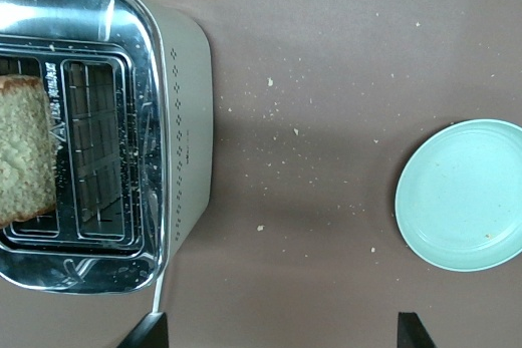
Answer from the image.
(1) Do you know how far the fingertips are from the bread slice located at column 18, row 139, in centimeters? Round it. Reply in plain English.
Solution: Measured from the fingertips, the bread slice located at column 18, row 139 is 25 centimeters away.
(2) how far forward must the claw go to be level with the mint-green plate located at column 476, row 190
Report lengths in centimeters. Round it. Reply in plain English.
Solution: Looking down the gripper's axis, the fingertips are behind the mint-green plate located at column 476, row 190 by 33 centimeters.
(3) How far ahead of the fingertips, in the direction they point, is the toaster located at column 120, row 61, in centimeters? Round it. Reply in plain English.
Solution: Ignoring sideways offset, the toaster located at column 120, row 61 is ahead of the fingertips along the tool axis by 12 centimeters.
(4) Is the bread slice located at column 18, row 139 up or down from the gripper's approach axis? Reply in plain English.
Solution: In the end effector's frame, the vertical direction toward the bread slice located at column 18, row 139 is up.
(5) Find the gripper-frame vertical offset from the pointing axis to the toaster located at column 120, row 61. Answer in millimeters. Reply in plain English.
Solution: The gripper's vertical error to the toaster located at column 120, row 61, expressed in its own frame, is 132 millimeters up.
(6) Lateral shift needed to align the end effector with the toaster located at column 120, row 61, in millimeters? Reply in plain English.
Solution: The sideways correction needed to align the end effector with the toaster located at column 120, row 61 is 123 millimeters to the left.
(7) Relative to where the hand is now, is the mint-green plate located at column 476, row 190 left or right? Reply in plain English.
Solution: Aligning the TCP with the mint-green plate located at column 476, row 190 requires a shift to the right.
